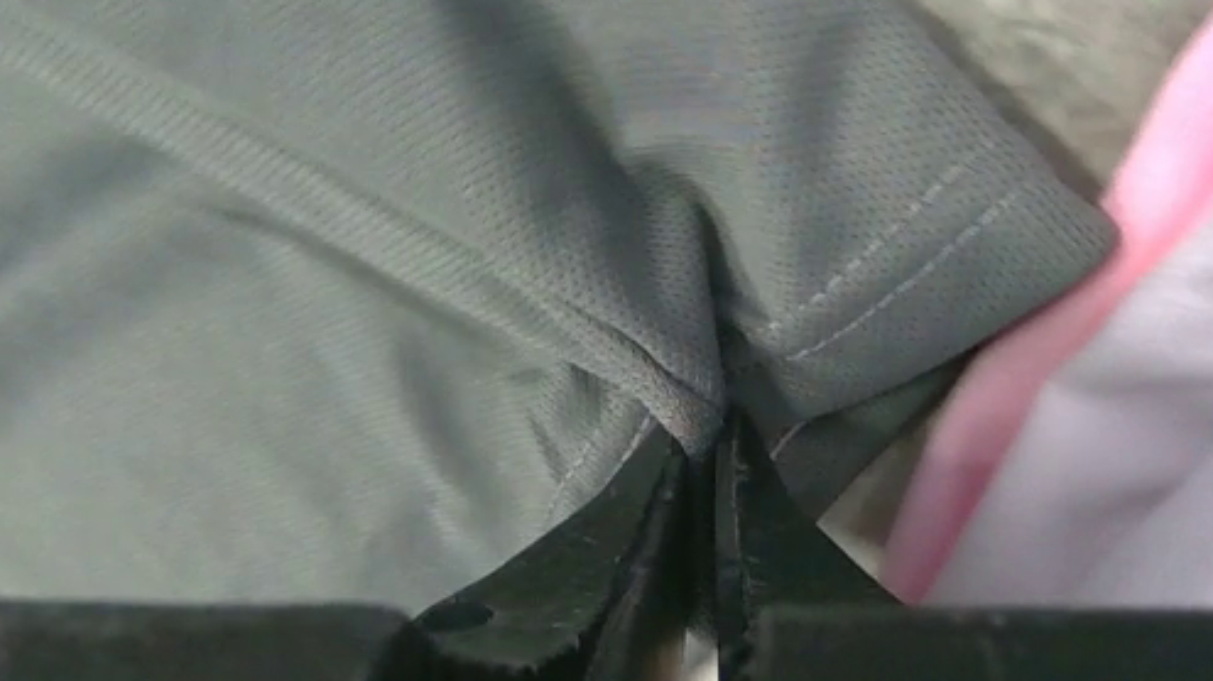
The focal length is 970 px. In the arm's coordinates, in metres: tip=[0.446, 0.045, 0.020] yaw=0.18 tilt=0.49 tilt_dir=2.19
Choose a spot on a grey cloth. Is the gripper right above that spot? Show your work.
Grey cloth: at (417, 138)
Where the gripper would land: (705, 435)
Error right in the image ≈ -0.035 m
Error up in the image ≈ 0.047 m
Image right, in the arm's axes = (cos(yaw), sin(yaw)) = (cos(0.18), sin(0.18)) = (0.984, 0.179)
Image up, in the arm's axes = (-sin(yaw), cos(yaw)) = (-0.179, 0.984)
Move = error right * image right + error up * image up = -0.035 * (0.984, 0.179) + 0.047 * (-0.179, 0.984) = (-0.043, 0.040) m
Goal = tip + move = (0.446, 0.045) + (-0.043, 0.040) = (0.403, 0.085) m
Length of the move = sqrt((-0.043)^2 + 0.040^2) = 0.059 m
Lined up (within 0.02 m)? 0.059 >= 0.02, so no
